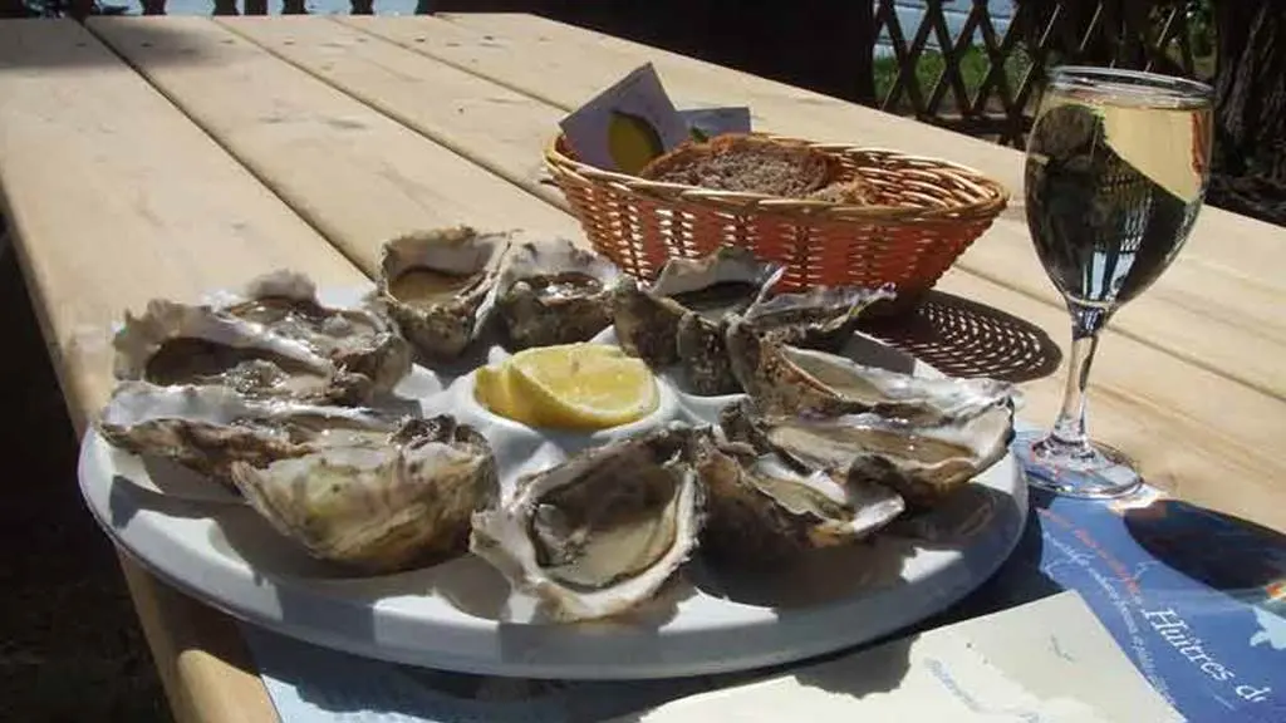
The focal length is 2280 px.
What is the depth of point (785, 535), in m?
0.745
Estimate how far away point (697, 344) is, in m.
0.904
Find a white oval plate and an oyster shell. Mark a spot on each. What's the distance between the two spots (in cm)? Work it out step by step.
White oval plate: at (496, 615), depth ≈ 72.6 cm
Oyster shell: at (224, 424), depth ≈ 79.5 cm
Offset across the image ≈ 11.6 cm
Depth offset = 79.5 - 72.6 = 6.9 cm
Total distance = √(offset across the image² + depth offset²) = √(11.6² + 6.9²) = 13.5 cm
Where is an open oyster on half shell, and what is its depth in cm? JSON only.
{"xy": [264, 347], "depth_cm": 89.3}
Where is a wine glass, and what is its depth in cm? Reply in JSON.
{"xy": [1107, 231], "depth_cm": 89.7}
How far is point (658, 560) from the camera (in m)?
0.741
